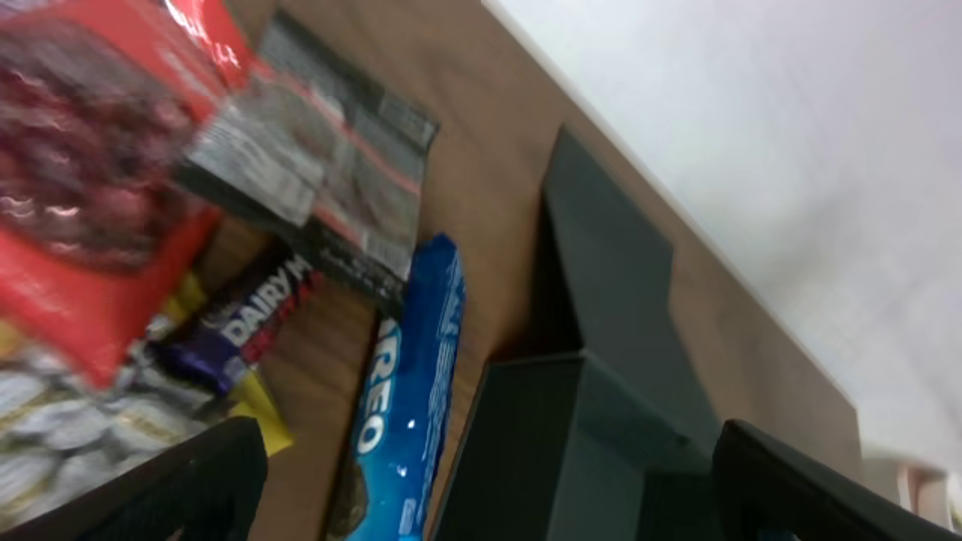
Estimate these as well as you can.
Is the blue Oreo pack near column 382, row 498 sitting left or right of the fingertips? Left
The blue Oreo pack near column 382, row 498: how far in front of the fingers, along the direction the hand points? 0.08m
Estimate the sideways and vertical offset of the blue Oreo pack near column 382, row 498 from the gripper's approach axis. Left: 0.05m / down: 0.11m
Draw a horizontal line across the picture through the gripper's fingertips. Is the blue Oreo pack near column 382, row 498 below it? Yes
